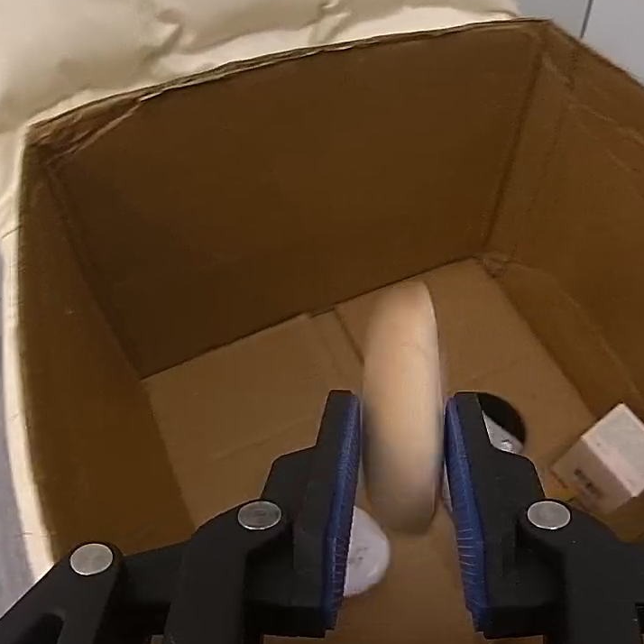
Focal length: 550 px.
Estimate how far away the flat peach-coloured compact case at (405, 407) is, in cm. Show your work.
Physical size ≈ 1.6 cm
Opposite edges: (363, 410), (443, 406)
Size in pixels = sqrt((443 - 363)^2 + (410 - 406)^2) = 80 px
Distance = focal length * physical size / size in pixels = 550 * 1.6 / 80 = 11.0 cm
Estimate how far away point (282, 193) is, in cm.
30.3
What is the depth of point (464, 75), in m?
0.304
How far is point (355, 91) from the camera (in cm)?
27.8
